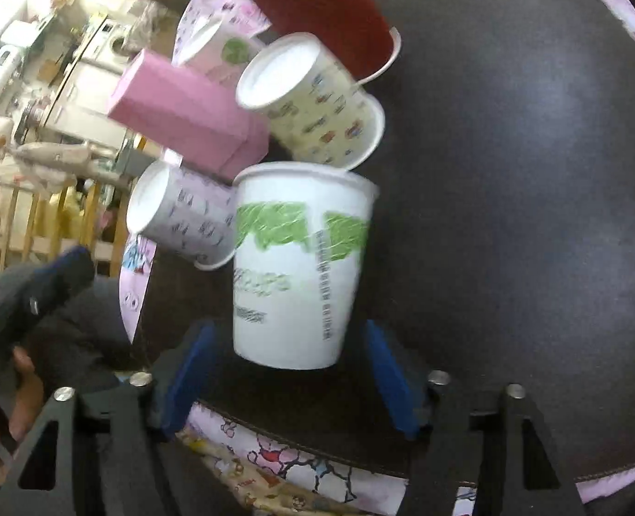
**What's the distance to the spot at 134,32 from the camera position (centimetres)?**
50.9

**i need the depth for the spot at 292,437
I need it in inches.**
5.8

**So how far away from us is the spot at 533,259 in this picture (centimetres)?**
11.1

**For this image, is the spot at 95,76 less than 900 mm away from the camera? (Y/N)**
N.

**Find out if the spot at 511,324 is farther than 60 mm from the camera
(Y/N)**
Y.

